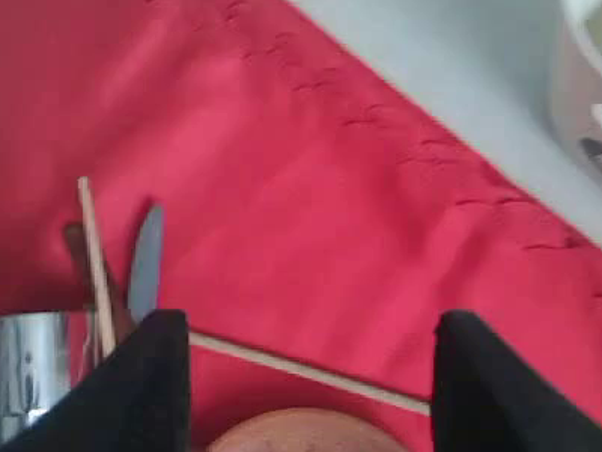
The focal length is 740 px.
* **point [21, 336] depth value:** 14.3 in
* **point [110, 64] depth value:** 17.2 in
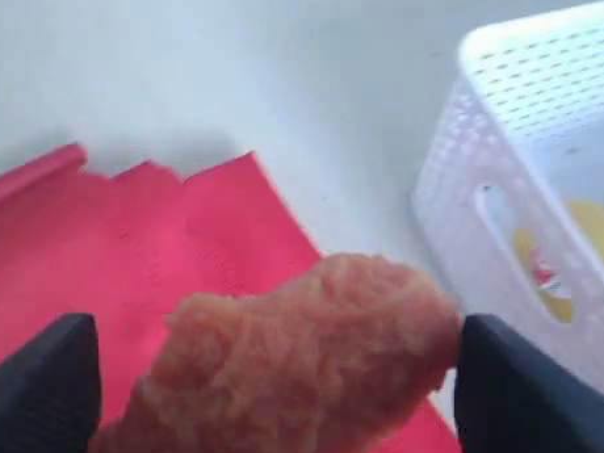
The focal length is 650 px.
* **the white lattice basket @ [565, 221] depth value:** 7.6 in
* **point [255, 286] depth value:** 10.1 in
